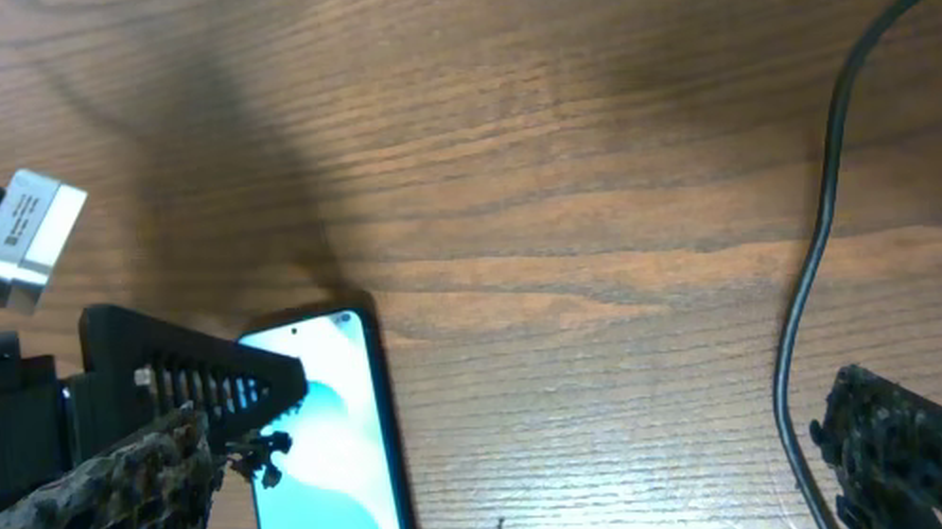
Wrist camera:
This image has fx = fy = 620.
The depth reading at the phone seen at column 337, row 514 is 261 mm.
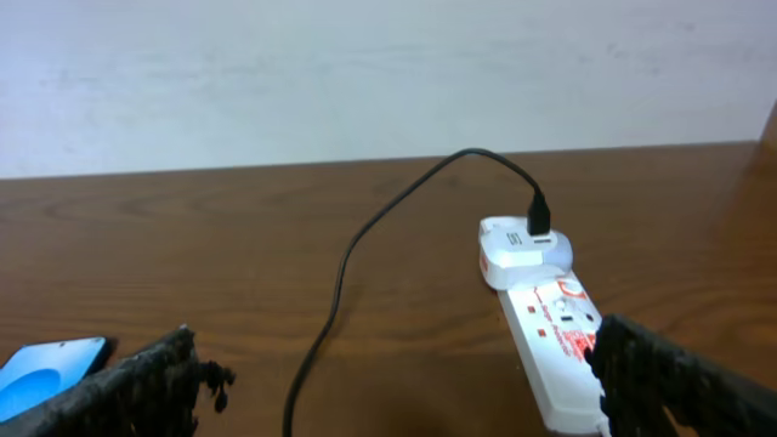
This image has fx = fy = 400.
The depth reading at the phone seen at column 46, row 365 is 303 mm.
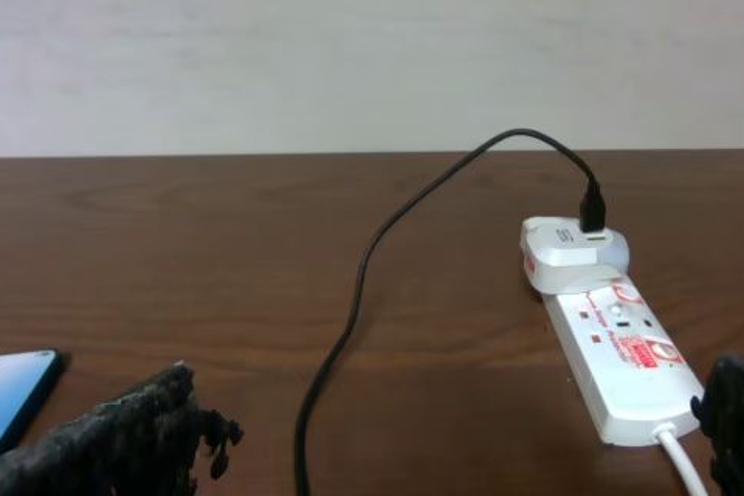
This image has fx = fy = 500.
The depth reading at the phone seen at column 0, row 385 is 299 mm.
